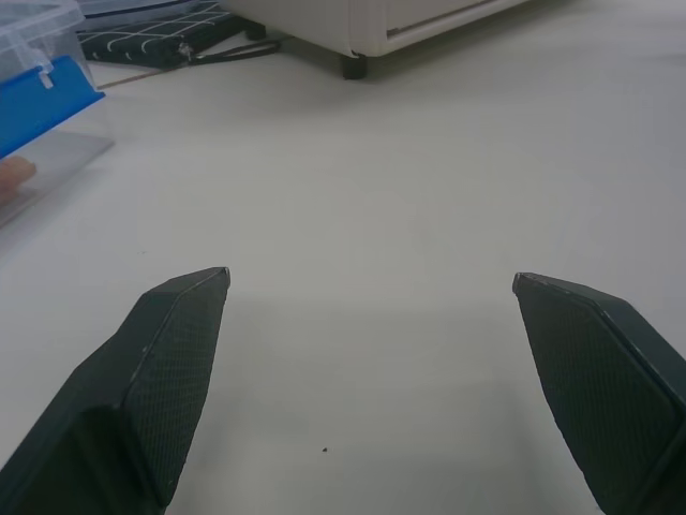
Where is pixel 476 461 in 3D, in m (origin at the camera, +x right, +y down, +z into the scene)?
(0.030, 0.046, 0.095)

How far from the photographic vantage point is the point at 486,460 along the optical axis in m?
0.094

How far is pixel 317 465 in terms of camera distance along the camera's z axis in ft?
0.334

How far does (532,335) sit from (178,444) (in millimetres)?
73

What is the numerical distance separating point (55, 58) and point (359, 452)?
227mm

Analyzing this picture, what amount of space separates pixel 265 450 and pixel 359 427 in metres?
0.024

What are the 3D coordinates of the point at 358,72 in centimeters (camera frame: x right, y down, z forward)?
(1.0, -12.4, 27.9)

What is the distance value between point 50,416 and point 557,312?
0.282 ft

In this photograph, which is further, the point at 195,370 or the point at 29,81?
the point at 29,81

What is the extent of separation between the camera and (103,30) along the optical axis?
0.360m

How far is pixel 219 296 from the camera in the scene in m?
0.096

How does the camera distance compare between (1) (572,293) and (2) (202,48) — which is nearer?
(1) (572,293)

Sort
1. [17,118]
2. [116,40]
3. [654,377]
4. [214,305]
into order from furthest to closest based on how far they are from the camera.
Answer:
1. [116,40]
2. [17,118]
3. [214,305]
4. [654,377]

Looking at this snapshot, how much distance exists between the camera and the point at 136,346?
0.063 m

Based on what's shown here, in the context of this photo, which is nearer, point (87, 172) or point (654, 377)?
point (654, 377)

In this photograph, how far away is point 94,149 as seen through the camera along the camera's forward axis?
23.9 cm

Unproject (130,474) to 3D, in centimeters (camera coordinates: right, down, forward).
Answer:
(-3.1, 3.2, 6.2)

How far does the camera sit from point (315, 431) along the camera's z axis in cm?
10.7

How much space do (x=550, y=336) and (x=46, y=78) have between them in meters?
0.239

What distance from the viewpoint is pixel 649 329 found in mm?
67

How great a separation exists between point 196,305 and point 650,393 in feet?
0.248

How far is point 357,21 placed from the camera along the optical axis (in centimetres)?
23.7

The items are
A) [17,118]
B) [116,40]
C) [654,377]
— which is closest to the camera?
[654,377]
